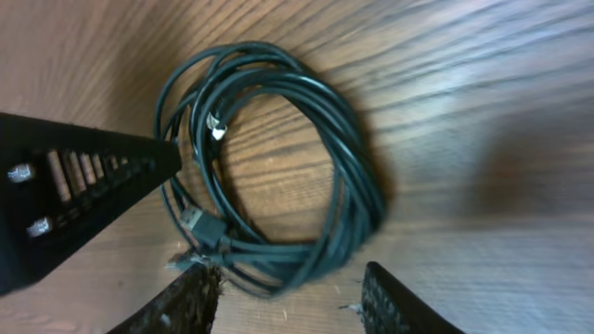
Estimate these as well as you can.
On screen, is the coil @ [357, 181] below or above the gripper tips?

The coil @ [357, 181] appears above the gripper tips in the photo.

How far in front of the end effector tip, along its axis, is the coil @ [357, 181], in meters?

For the fingertips to be even with the coil @ [357, 181], the arm must advance 0.042 m.

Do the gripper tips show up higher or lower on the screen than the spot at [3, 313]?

The gripper tips are higher in the picture.

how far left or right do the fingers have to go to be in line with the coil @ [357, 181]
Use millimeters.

Centering the tool tip on the coil @ [357, 181] calls for a sideways translation of 27 mm to the right.

